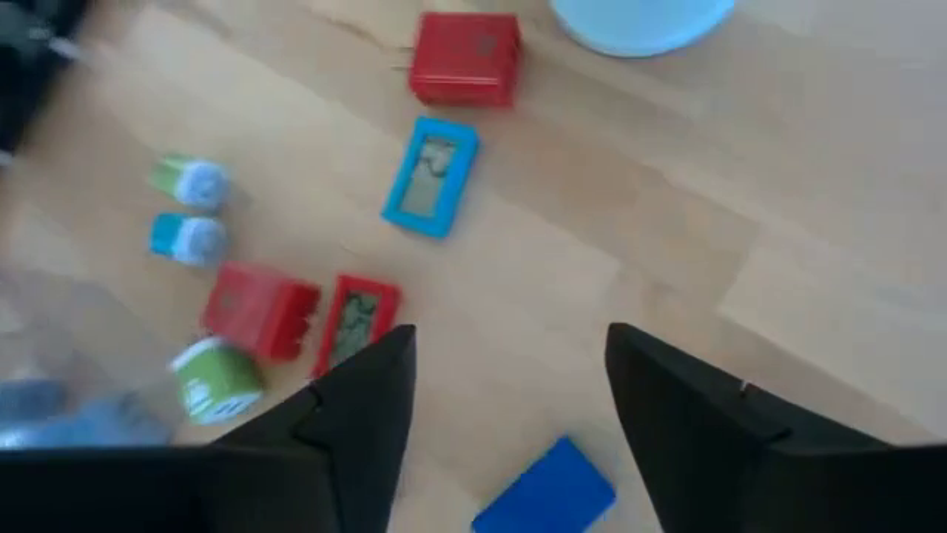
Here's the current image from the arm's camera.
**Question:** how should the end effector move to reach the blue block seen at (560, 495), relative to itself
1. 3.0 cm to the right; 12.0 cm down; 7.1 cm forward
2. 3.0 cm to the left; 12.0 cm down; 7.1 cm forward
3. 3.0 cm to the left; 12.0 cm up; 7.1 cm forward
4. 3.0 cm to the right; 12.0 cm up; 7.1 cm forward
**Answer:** 1.

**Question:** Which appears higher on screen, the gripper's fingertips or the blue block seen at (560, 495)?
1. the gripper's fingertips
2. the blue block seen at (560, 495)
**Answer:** 1.

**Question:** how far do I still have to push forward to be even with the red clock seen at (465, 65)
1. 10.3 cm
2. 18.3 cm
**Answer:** 2.

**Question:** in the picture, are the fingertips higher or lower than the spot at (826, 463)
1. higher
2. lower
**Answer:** 1.

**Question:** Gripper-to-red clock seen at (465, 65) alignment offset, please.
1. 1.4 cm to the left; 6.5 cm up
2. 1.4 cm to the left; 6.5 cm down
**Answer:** 1.

